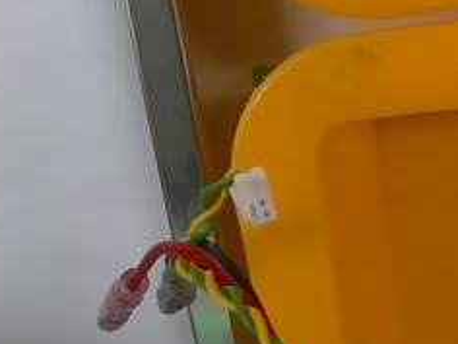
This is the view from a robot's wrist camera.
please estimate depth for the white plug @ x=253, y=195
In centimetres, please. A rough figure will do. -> ~14 centimetres
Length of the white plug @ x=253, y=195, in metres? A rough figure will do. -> ~0.01 metres
